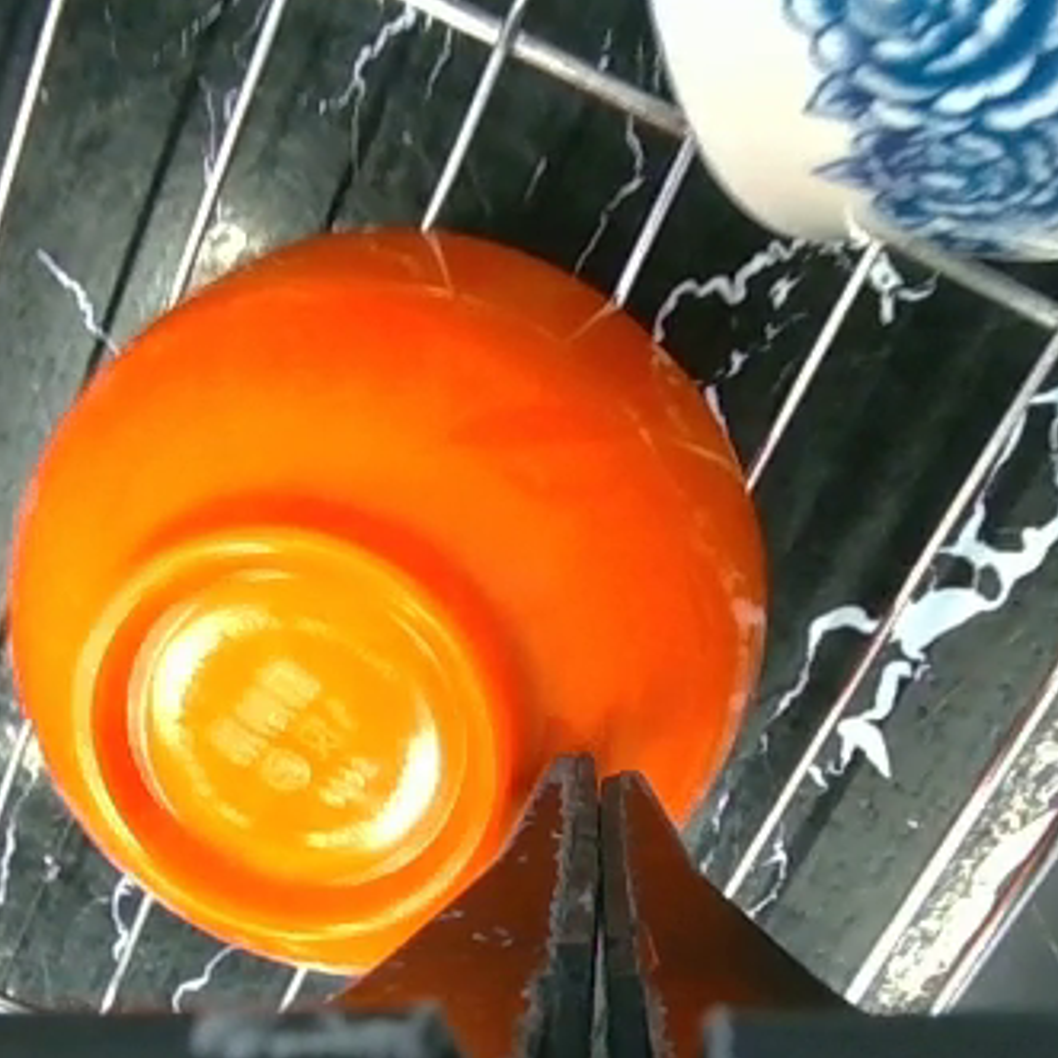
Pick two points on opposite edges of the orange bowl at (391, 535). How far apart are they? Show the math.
Real span ≈ 9.7 cm
Opposite edges: (40, 741), (717, 423)
Span in pixels = √((717 − 40)² + (741 − 423)²) = 748 px
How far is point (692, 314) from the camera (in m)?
0.209
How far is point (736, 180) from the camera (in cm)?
12.4
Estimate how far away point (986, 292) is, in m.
0.205
